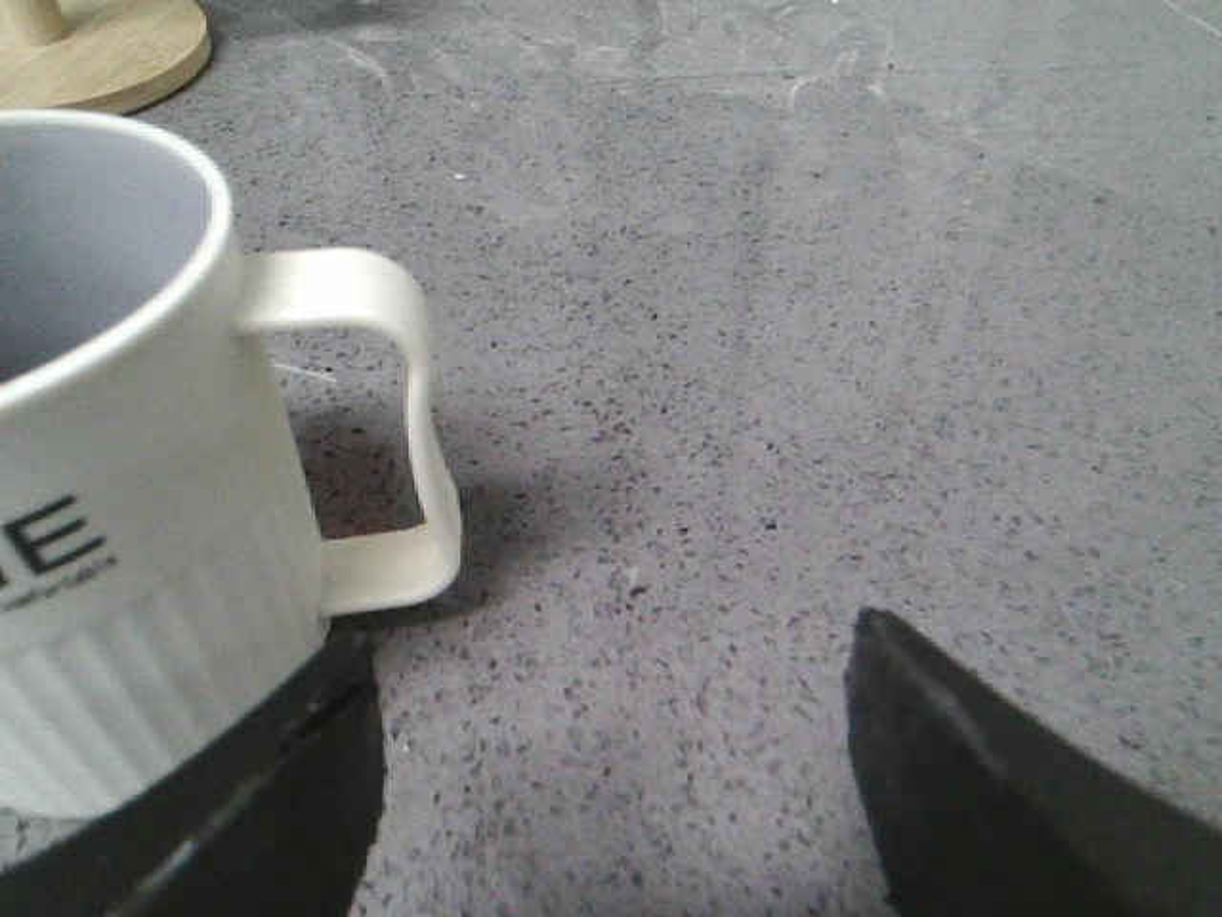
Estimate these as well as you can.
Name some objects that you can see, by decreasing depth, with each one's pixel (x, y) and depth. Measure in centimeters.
round wooden stand: [109, 56]; 36.8 cm
white mug: [165, 564]; 13.7 cm

